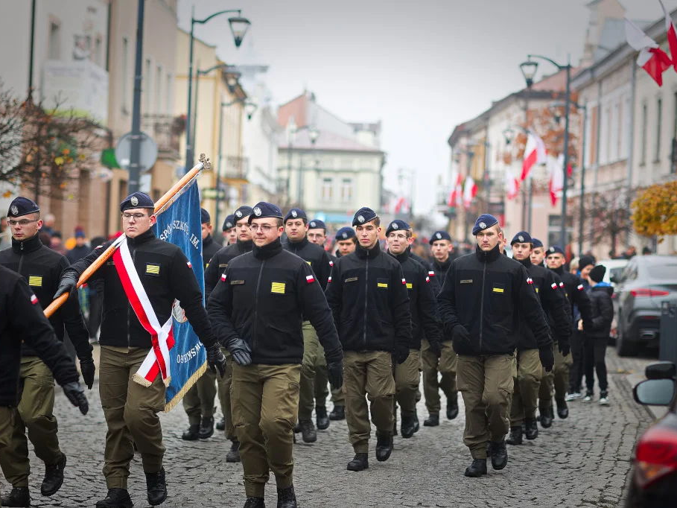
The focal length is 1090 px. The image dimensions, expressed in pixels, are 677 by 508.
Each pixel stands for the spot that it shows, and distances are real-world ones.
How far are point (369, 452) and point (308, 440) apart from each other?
2.46 ft

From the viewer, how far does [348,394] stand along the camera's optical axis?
30.5 ft

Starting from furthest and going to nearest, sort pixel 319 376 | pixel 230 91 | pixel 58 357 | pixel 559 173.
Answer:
1. pixel 230 91
2. pixel 559 173
3. pixel 319 376
4. pixel 58 357

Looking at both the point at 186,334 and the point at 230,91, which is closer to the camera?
the point at 186,334

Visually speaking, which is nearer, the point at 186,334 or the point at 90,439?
the point at 186,334

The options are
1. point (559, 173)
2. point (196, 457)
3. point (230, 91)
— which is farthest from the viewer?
point (230, 91)

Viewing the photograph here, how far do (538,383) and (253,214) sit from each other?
4.13m

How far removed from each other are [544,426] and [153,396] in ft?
17.8

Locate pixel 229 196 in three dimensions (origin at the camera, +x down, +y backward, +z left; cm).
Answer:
(-268, -5036, 504)

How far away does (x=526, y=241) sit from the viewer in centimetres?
1105

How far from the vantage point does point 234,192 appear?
167 ft

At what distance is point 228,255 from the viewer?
10200mm

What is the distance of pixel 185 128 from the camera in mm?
37296

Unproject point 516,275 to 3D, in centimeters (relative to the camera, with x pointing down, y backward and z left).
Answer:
(18, -915, -150)

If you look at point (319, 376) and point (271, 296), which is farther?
point (319, 376)

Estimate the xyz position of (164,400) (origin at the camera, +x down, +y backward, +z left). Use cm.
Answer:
(103, -767, 123)

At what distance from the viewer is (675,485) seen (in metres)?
3.67

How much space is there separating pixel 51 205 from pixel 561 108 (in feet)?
99.6

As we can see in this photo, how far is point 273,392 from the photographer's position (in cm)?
728

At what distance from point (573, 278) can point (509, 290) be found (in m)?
3.68

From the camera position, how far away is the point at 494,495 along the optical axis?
26.3ft

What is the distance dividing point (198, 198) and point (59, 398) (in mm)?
4636

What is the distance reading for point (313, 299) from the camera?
7.49 meters
